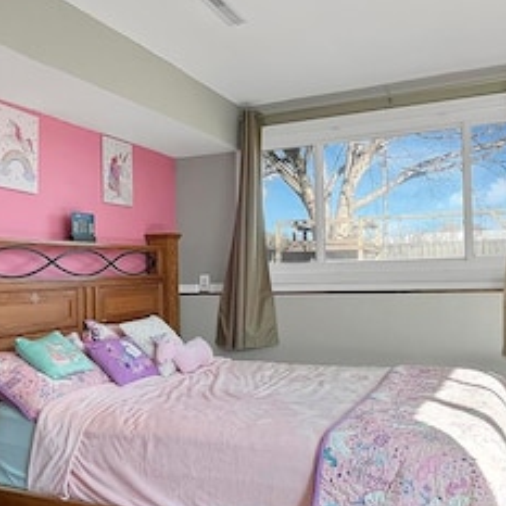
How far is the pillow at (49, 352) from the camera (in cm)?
282.7
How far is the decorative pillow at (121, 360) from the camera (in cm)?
305.8
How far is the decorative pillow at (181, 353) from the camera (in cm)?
340.8
